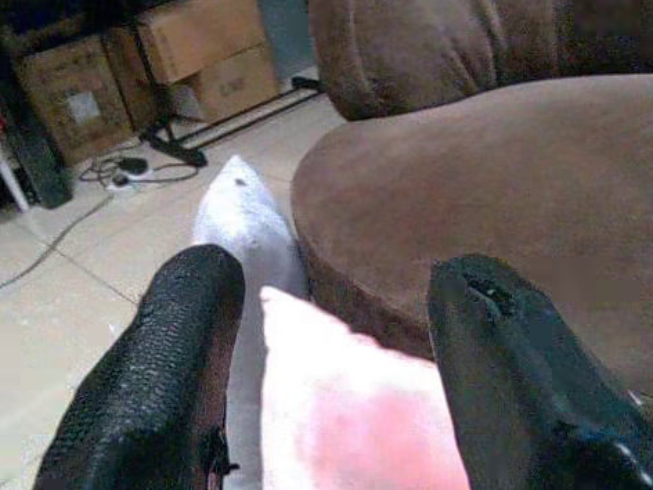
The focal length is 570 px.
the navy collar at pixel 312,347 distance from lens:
no navy collar in view
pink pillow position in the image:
371,445
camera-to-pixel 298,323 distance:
50.0 cm
